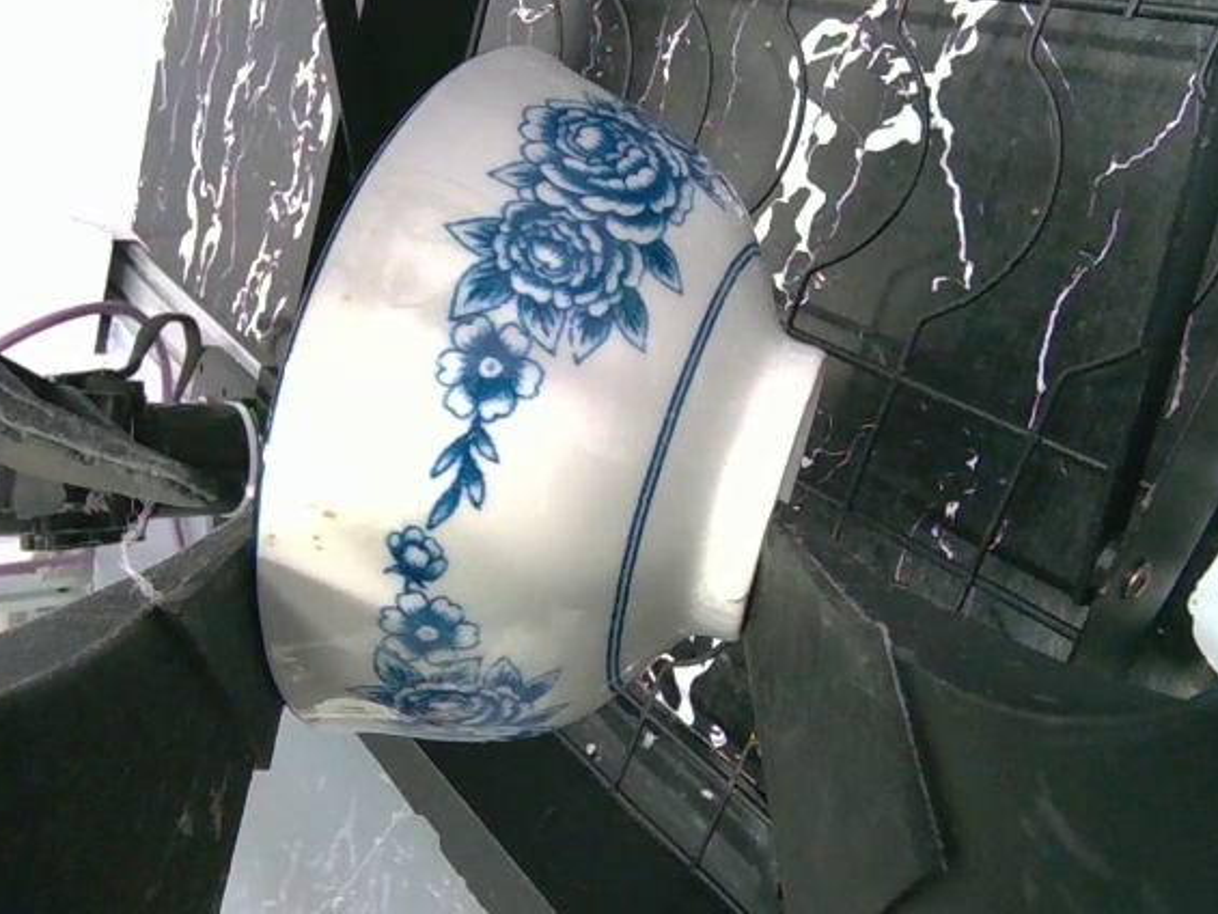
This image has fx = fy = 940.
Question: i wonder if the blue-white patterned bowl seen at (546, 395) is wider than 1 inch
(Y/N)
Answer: Y

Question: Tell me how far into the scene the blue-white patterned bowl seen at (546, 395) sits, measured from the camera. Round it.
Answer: Around 4 inches.

